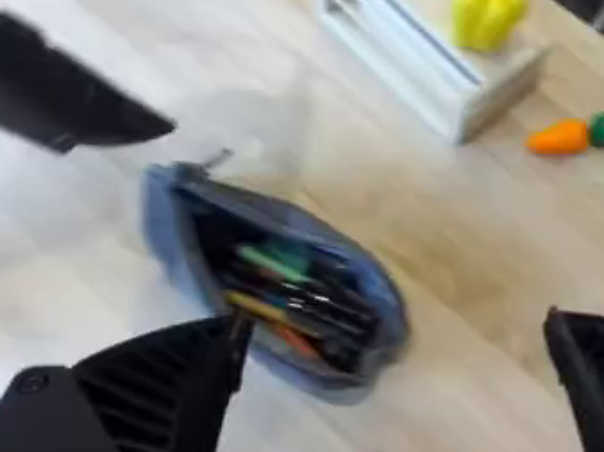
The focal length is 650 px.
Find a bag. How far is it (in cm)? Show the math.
Position in the image: (370, 297)
Edges: (145, 175), (388, 363)
Size in pixels = √((388 - 145)² + (363 - 175)²) = 307 px
True size ≈ 23.1 cm
Distance from the camera = focal length · true size / size in pixels = 650 · 23.1 / 307 = 48.9 cm
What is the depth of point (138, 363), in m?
0.154
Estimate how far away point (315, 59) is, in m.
0.608
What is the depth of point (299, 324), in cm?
49.4
